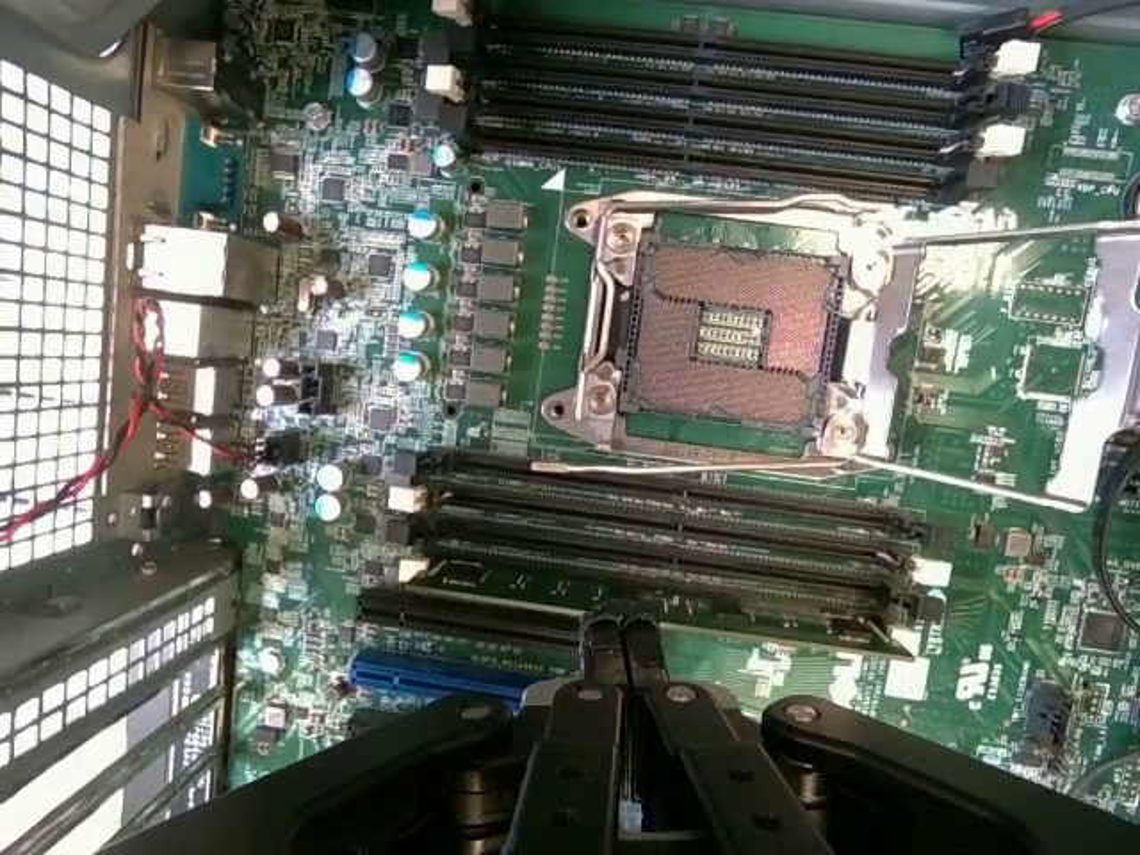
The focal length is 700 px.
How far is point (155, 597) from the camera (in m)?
0.186
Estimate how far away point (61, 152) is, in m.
0.160
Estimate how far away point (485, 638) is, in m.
0.214
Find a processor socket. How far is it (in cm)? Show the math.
Position in the image: (732, 333)
Opposite edges: (588, 307), (887, 343)
Size in pixels = √((887 - 588)² + (343 - 307)²) = 301 px
Real size ≈ 8.4 cm
Depth = focal length × real size / size in pixels = 700 × 8.4 / 301 = 19.5 cm
